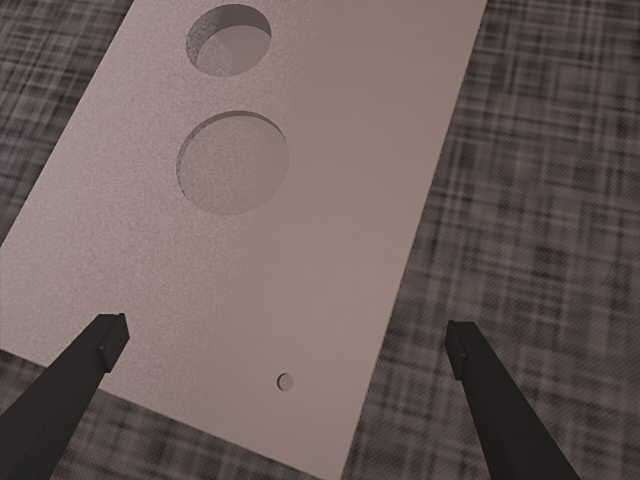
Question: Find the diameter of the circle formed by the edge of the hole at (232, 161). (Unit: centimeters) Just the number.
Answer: 4.3

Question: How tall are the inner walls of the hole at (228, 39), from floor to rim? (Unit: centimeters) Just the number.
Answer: 1.2

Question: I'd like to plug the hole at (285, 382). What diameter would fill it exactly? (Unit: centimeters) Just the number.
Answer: 0.6

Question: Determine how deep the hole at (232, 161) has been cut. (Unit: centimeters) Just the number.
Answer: 0.4

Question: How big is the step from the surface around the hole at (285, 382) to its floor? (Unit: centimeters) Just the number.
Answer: 0.5

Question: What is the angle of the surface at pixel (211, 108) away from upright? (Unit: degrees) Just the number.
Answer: 90

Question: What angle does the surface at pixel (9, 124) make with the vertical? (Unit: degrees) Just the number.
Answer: 90

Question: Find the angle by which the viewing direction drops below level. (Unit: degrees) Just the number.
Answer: 71

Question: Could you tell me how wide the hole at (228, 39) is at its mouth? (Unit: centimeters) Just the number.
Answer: 3.6

